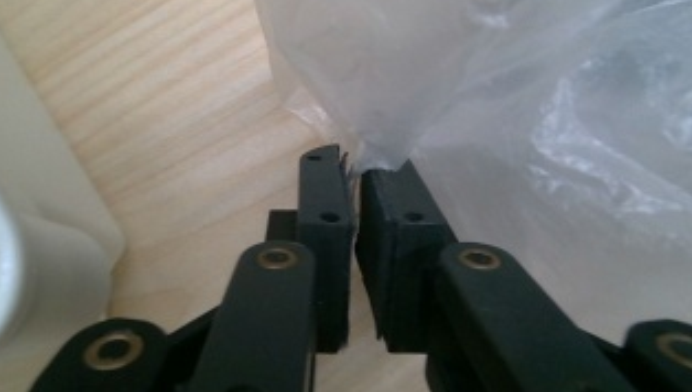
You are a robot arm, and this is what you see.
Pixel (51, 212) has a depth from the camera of 0.091m.
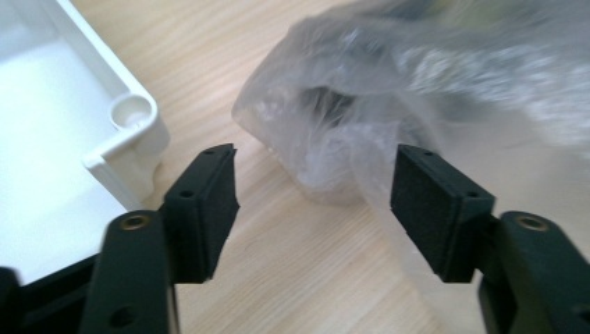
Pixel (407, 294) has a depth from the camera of 0.184m.
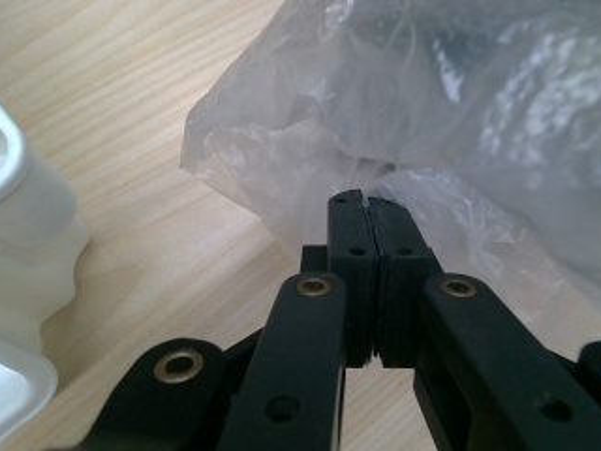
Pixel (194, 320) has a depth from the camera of 0.148m.
